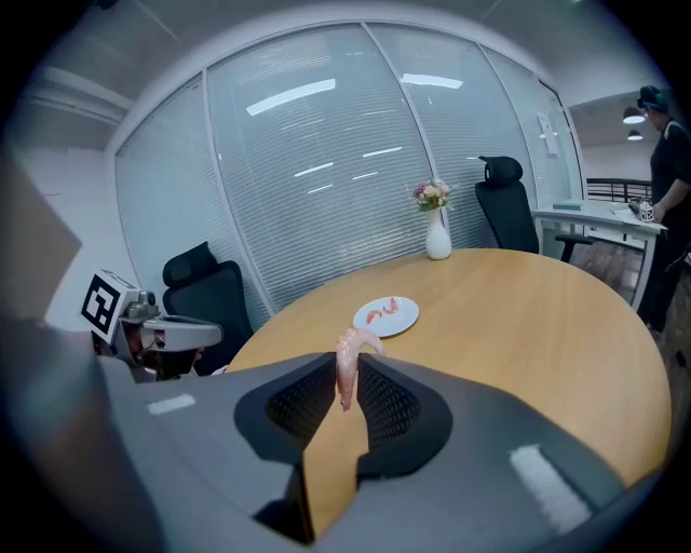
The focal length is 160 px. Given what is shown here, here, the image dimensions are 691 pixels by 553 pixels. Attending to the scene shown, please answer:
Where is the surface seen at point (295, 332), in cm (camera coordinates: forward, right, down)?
(42.5, -14.3, 15.9)

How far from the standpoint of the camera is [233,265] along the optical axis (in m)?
0.723

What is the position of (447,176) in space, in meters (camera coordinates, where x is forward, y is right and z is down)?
(0.703, 0.529, -0.517)

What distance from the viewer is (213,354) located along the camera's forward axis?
2.187ft

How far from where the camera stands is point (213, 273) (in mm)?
684

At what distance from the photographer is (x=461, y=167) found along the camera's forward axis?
0.688 metres

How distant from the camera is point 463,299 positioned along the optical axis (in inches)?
12.99

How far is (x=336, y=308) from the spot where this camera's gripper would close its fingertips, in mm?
386

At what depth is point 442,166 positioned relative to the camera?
2.255 ft

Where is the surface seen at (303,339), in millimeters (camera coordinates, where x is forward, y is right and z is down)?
(382, -107, 162)

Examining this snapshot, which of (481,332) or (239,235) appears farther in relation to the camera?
(239,235)

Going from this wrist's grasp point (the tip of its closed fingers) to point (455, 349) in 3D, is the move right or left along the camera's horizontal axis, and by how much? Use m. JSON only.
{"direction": "right", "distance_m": 0.183}

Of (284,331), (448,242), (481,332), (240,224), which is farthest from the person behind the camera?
(240,224)

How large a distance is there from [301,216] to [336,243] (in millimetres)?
215

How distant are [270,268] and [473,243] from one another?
1.156m

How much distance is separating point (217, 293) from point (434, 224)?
102.3cm

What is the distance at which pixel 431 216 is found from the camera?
54.8 centimetres

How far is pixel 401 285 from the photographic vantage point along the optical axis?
1.643ft

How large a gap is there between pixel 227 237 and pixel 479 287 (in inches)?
42.33

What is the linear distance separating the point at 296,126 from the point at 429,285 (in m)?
0.915

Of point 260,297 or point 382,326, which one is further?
point 260,297

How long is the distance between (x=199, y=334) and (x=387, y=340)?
12.02 inches

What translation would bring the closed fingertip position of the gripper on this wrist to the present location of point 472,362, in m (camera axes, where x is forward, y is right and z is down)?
(0.083, 0.193, 0.077)

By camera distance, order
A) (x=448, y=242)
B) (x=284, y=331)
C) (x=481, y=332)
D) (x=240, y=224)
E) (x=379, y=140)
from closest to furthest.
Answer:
(x=481, y=332), (x=284, y=331), (x=448, y=242), (x=379, y=140), (x=240, y=224)

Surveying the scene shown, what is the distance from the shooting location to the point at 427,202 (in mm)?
512

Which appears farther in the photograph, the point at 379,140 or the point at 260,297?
the point at 260,297

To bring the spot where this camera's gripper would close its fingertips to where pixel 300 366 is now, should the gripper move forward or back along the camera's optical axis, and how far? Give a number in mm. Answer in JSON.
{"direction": "back", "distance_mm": 25}
